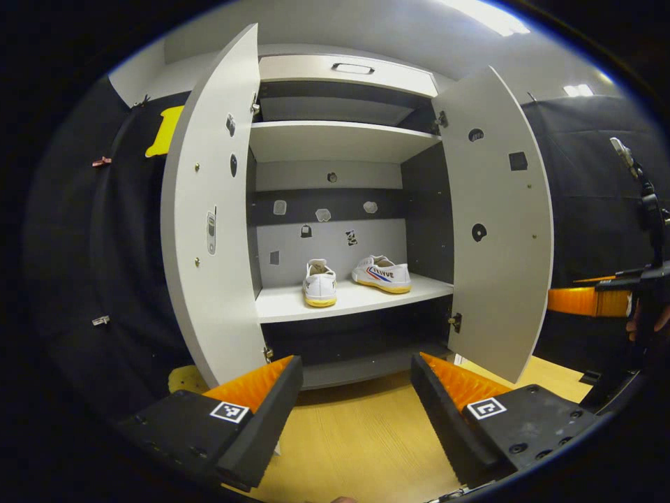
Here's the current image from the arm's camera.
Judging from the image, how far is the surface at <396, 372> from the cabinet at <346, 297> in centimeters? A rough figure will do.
Roughly 23 cm.

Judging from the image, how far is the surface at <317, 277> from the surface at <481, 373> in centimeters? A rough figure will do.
Roughly 56 cm.

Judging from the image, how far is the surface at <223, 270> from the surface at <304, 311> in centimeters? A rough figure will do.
Roughly 22 cm.

